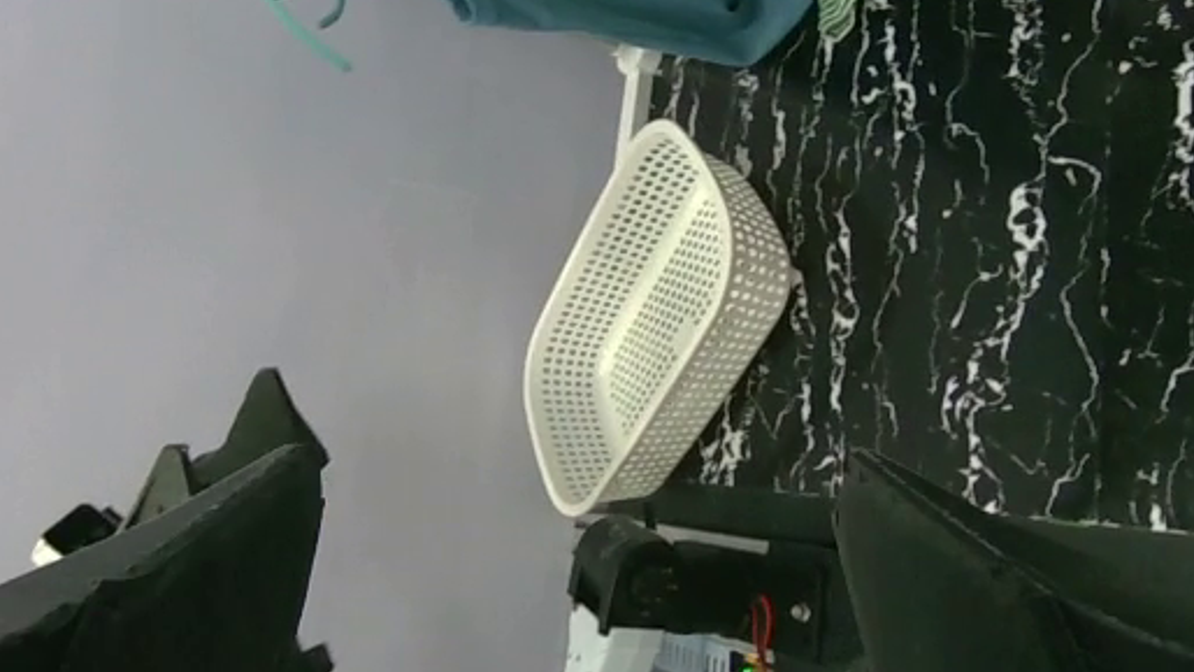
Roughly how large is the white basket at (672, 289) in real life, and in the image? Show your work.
True size ≈ 35.1 cm
Opposite edges: (563, 513), (731, 170)
Size in pixels = √((731 - 563)² + (513 - 170)²) = 382 px
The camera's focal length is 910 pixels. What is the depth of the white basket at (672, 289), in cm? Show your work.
Distance from the camera = focal length × true size / size in pixels = 910 × 35.1 / 382 = 83.6 cm
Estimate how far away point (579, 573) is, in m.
0.699
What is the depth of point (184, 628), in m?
0.099
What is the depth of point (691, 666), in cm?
79.2
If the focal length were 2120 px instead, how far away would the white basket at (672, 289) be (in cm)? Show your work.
Distance from the camera = focal length × true size / size in pixels = 2120 × 35.1 / 382 = 194.8 cm
